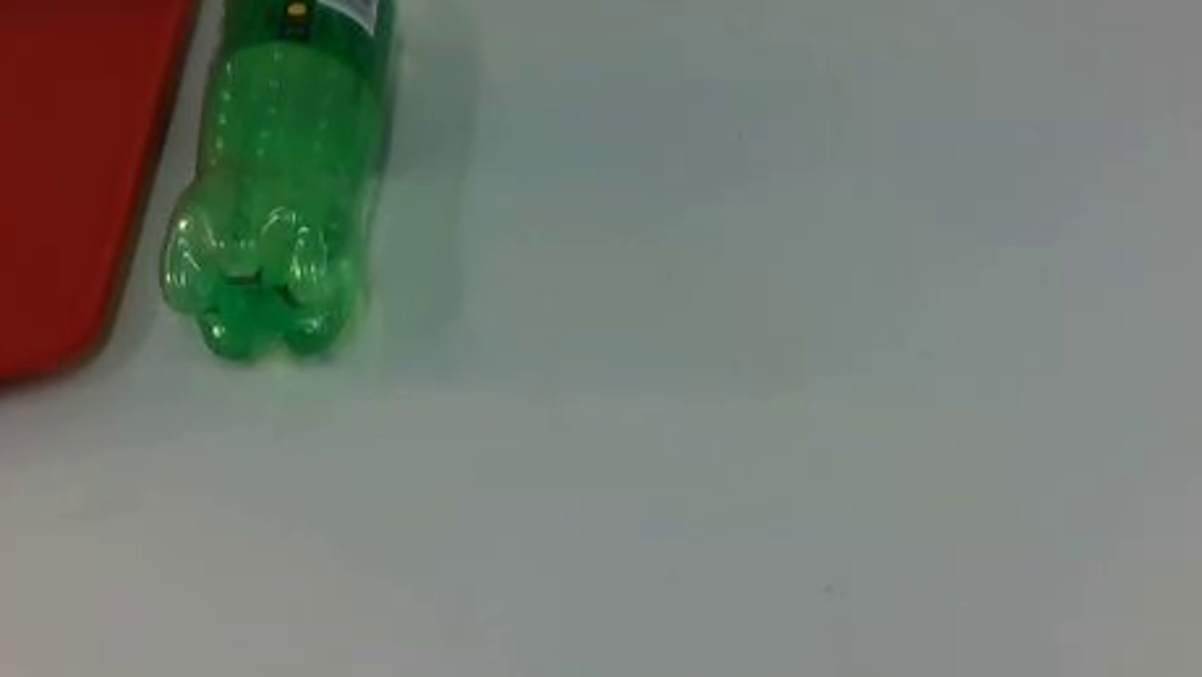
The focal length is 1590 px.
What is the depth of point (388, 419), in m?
0.50
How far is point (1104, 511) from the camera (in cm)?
46.6
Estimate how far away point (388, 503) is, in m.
0.48
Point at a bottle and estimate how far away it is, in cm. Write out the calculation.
Location: (267, 247)
Edge pixels: (207, 96), (386, 119)
Apparent size = √((386 - 207)² + (119 - 96)²) = 180 px
Physical size ≈ 5.9 cm
Distance from the camera = focal length · physical size / apparent size = 1590 · 5.9 / 180 = 52.1 cm
